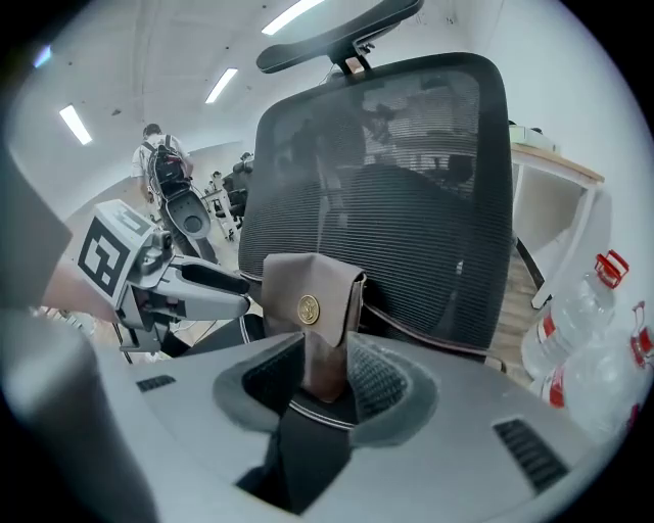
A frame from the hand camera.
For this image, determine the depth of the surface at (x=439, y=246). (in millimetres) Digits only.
137
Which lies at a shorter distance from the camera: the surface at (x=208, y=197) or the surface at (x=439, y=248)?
surface at (x=439, y=248)
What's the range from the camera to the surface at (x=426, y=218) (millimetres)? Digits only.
146
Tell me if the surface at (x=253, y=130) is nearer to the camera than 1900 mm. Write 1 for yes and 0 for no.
0
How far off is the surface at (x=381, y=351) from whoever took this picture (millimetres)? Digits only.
79
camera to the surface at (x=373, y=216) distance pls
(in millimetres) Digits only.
178
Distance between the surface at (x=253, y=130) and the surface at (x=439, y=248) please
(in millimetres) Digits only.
5163
